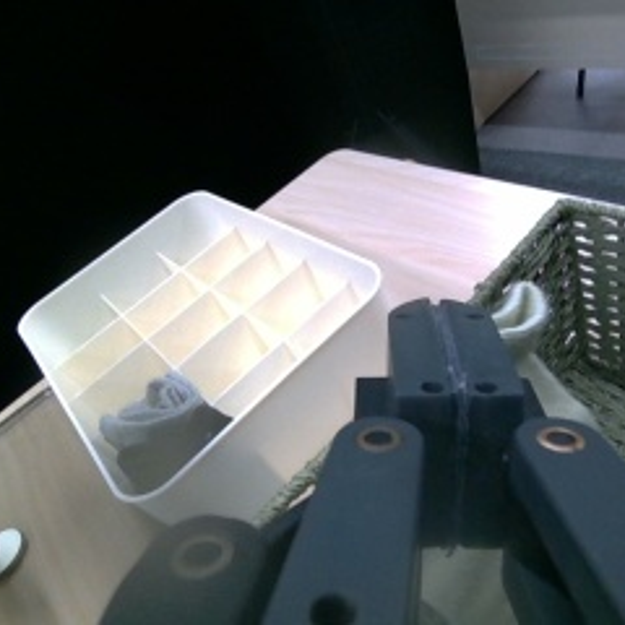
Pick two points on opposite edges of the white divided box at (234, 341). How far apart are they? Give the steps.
True size ≈ 19.8 cm
Opposite edges: (88, 450), (353, 255)
Size in the image = sqrt((353 - 88)^2 + (450 - 255)^2) = 329 px
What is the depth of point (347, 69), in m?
1.490
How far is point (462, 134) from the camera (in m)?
1.451
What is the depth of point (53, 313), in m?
0.489
